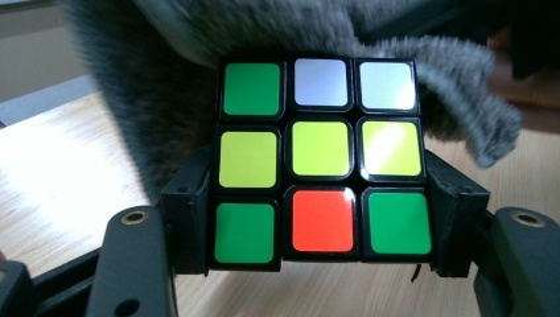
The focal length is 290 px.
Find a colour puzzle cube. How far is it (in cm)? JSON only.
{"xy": [317, 171], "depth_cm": 8.7}
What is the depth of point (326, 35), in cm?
9.8
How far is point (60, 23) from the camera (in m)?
1.276
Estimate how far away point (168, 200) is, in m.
0.073
